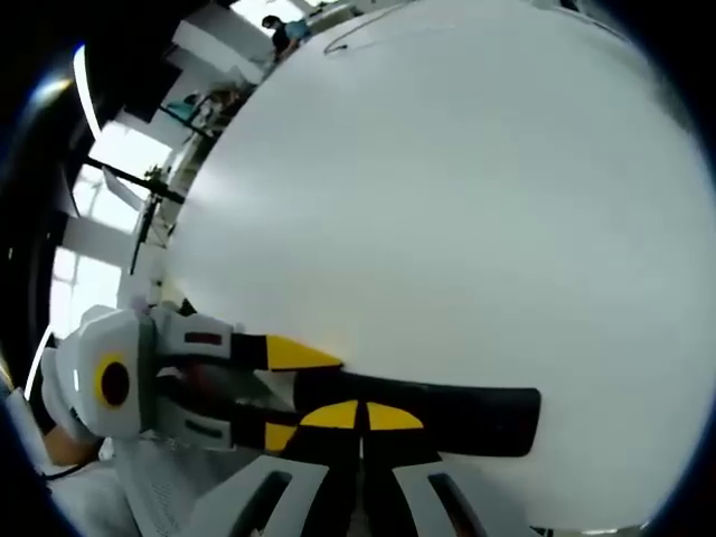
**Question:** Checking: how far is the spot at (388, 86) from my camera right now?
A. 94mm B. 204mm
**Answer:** B. 204mm

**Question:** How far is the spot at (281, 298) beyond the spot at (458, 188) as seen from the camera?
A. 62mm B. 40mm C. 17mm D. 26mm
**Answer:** A. 62mm

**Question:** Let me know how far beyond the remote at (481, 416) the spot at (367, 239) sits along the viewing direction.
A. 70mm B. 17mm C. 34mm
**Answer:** A. 70mm

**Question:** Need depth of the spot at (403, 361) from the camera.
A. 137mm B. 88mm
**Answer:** A. 137mm

